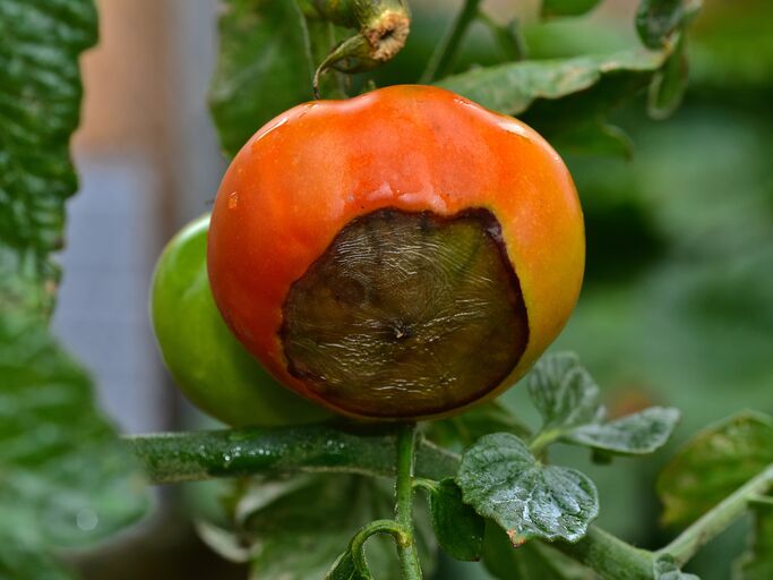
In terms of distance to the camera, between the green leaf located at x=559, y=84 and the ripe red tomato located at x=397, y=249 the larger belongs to the green leaf.
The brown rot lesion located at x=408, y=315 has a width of 44mm.
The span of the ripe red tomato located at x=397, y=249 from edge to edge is 67mm.
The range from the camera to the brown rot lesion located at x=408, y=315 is 293mm.
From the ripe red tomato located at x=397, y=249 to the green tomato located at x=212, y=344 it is 74mm.
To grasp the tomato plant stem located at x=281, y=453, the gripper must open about 9mm.
